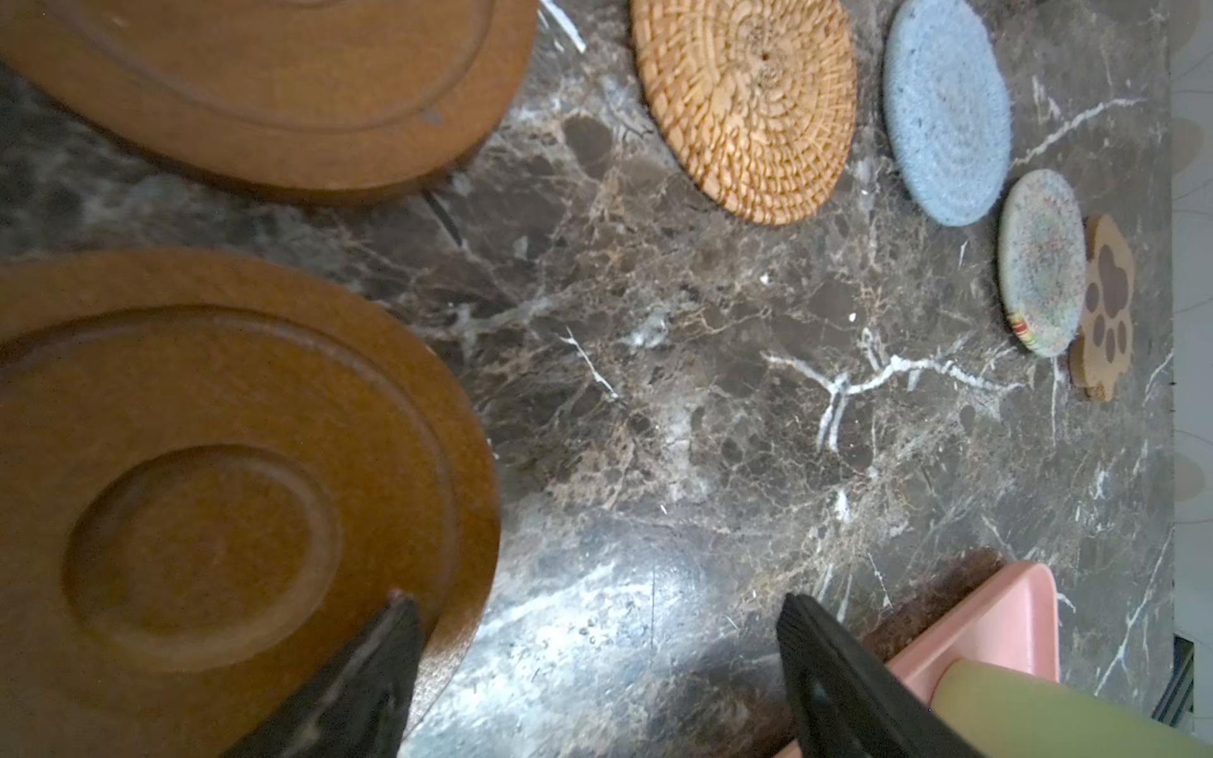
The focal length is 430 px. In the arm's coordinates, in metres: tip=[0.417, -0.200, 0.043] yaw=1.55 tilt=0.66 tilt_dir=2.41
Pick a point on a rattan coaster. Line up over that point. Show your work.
Rattan coaster: pixel (747, 69)
Spot straight below the gripper: (547, 570)
Gap right in the image: about 0.070 m
Gap up in the image: about 0.152 m
Image right, in the arm's axes = (cos(yaw), sin(yaw)) = (cos(1.55), sin(1.55)) = (0.021, 1.000)
Image up, in the arm's axes = (-sin(yaw), cos(yaw)) = (-1.000, 0.021)
Move = gap right * image right + gap up * image up = 0.070 * (0.021, 1.000) + 0.152 * (-1.000, 0.021) = (-0.151, 0.073) m
Target = tip + move = (0.417, -0.200) + (-0.151, 0.073) = (0.266, -0.127) m
Distance to move = sqrt((-0.151)^2 + 0.073^2) = 0.168 m
Lined up to begin with (within 0.02 m)? 0.168 >= 0.02, so no
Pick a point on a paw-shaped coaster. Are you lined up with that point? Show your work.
Paw-shaped coaster: pixel (1101, 351)
Spot straight below the gripper: (547, 570)
Gap right in the image: about 0.419 m
Gap up in the image: about 0.073 m
Image right, in the arm's axes = (cos(yaw), sin(yaw)) = (cos(1.55), sin(1.55)) = (0.021, 1.000)
Image up, in the arm's axes = (-sin(yaw), cos(yaw)) = (-1.000, 0.021)
Move = gap right * image right + gap up * image up = 0.419 * (0.021, 1.000) + 0.073 * (-1.000, 0.021) = (-0.064, 0.421) m
Target = tip + move = (0.417, -0.200) + (-0.064, 0.421) = (0.353, 0.221) m
Distance to move = sqrt((-0.064)^2 + 0.421^2) = 0.426 m
Lined up (within 0.02 m)? 0.426 >= 0.02, so no
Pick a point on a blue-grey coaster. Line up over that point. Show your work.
Blue-grey coaster: pixel (945, 88)
Spot straight below the gripper: (547, 570)
Gap right in the image: about 0.196 m
Gap up in the image: about 0.183 m
Image right, in the arm's axes = (cos(yaw), sin(yaw)) = (cos(1.55), sin(1.55)) = (0.021, 1.000)
Image up, in the arm's axes = (-sin(yaw), cos(yaw)) = (-1.000, 0.021)
Move = gap right * image right + gap up * image up = 0.196 * (0.021, 1.000) + 0.183 * (-1.000, 0.021) = (-0.179, 0.200) m
Target = tip + move = (0.417, -0.200) + (-0.179, 0.200) = (0.238, 0.000) m
Distance to move = sqrt((-0.179)^2 + 0.200^2) = 0.268 m
Lined up to begin with (within 0.02 m)? 0.268 >= 0.02, so no
